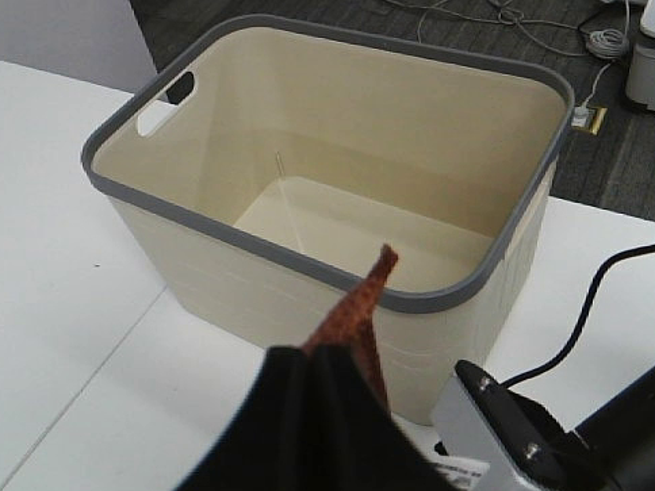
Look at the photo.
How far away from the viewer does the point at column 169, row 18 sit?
2.745 m

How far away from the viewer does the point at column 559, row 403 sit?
0.578 m

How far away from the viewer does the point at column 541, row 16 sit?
2.336 m

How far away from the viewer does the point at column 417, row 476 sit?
0.079 m

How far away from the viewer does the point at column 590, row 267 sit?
0.661 m

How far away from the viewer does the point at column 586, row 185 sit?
1.837 m

